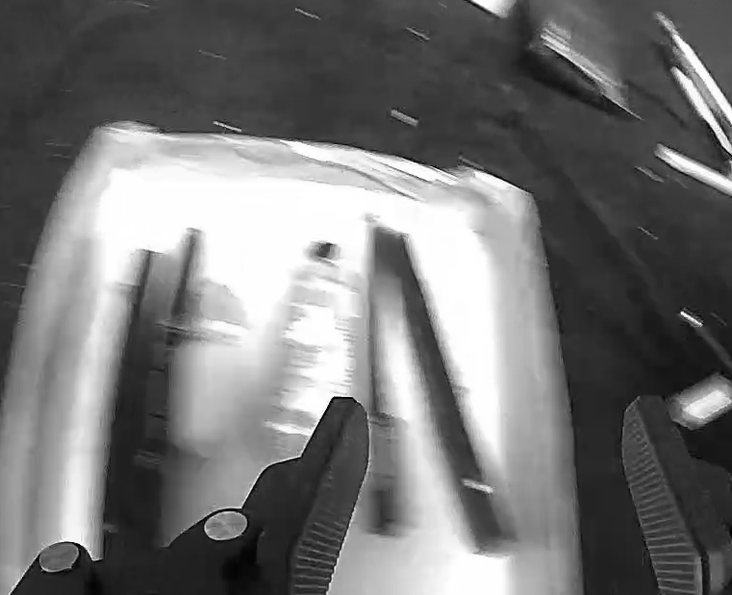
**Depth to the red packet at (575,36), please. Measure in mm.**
Measured from the camera, the red packet at (575,36) is 340 mm away.

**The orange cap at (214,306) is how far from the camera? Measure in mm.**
Relative to the camera, the orange cap at (214,306) sits at a depth of 233 mm.

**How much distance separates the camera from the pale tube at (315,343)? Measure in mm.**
The depth of the pale tube at (315,343) is 232 mm.

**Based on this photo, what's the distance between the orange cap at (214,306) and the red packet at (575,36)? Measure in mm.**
The 3D distance between the orange cap at (214,306) and the red packet at (575,36) comes to 281 mm.

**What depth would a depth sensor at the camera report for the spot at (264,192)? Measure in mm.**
From the viewpoint of this photo, the spot at (264,192) is 249 mm away.

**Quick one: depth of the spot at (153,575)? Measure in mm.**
The range from the camera to the spot at (153,575) is 79 mm.

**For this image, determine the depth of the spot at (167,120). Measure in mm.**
Relative to the camera, the spot at (167,120) sits at a depth of 287 mm.

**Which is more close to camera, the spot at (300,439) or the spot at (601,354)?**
In the comparison between the spot at (300,439) and the spot at (601,354), the closer to the camera is the spot at (300,439).

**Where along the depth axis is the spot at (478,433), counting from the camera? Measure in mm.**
Along the camera's viewing axis, the spot at (478,433) is 230 mm out.

